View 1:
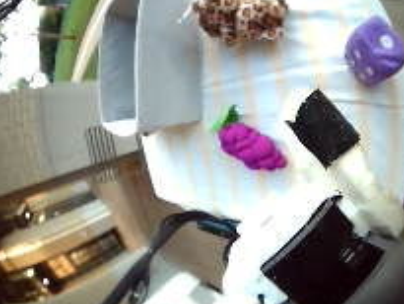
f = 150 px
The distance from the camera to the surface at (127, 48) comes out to 34.5 cm.
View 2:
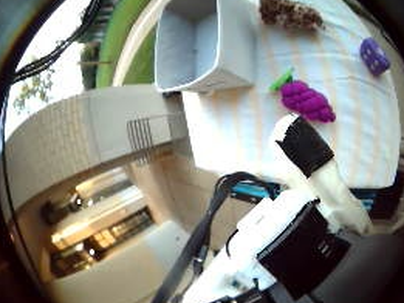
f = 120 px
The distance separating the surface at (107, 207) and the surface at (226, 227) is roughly 418.7 cm.
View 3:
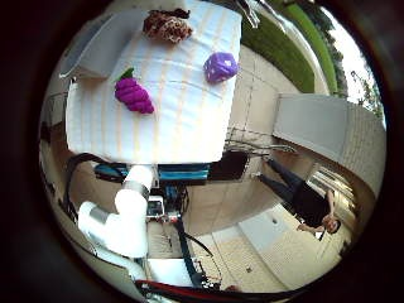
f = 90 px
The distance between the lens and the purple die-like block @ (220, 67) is 19.7 cm.
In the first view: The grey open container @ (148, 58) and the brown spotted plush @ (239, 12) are 15.6 cm apart.
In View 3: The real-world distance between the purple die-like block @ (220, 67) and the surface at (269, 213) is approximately 430.6 cm.
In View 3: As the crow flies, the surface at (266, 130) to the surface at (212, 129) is 145.8 cm.
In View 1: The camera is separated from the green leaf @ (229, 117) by 26.9 cm.
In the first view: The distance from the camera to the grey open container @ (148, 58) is 20.2 cm.
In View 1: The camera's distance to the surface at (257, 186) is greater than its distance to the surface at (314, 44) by 14.1 cm.
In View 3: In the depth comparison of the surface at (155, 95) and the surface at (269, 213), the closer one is the surface at (155, 95).
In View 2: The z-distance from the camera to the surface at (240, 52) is 18.6 cm.
